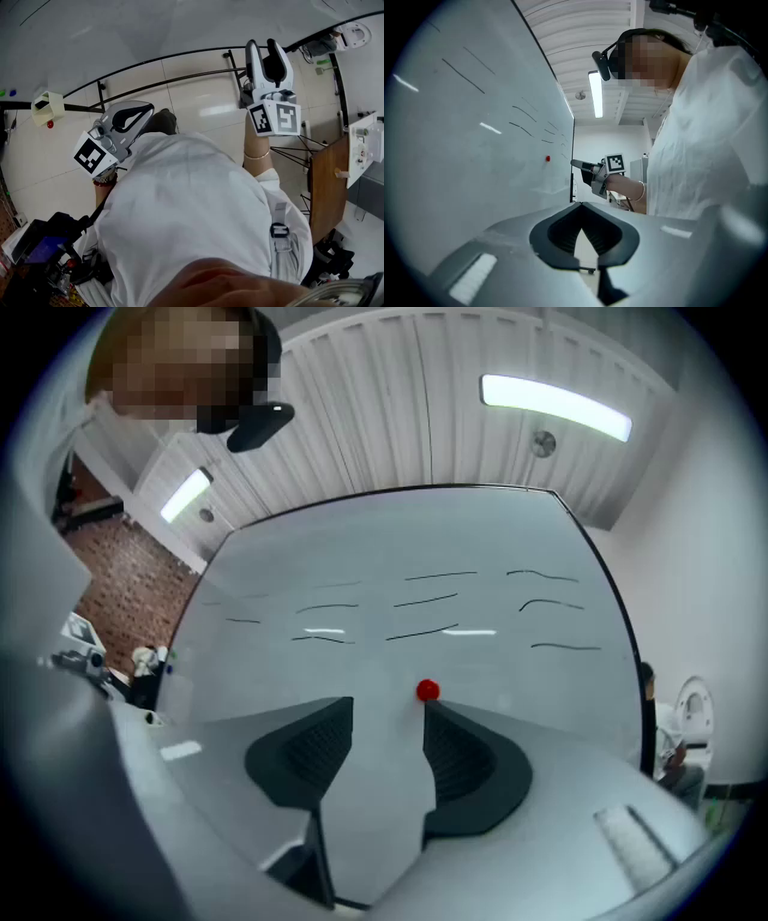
Operator: between the small red magnet located at (428, 691) and the whiteboard located at (397, 559) which is further from camera
Robot: The whiteboard is the farther one.
Operator: distance camera the point at (233, 644)
In centimetres, please.
Robot: About 32.0 centimetres from the camera.
Operator: how far the point at (534, 676) from the small red magnet located at (428, 691)
In centimetres, please.
Robot: Approximately 14.8 centimetres.
Operator: How far apart are the point at (463, 639) and the whiteboard located at (397, 559) in real space, point to point, in centimetres?
Robot: Estimated: 18.9 centimetres.
Operator: In the actual world, the point at (420, 663) is how far from the point at (397, 483), in centimetres?
Robot: I'd say 181.5 centimetres.
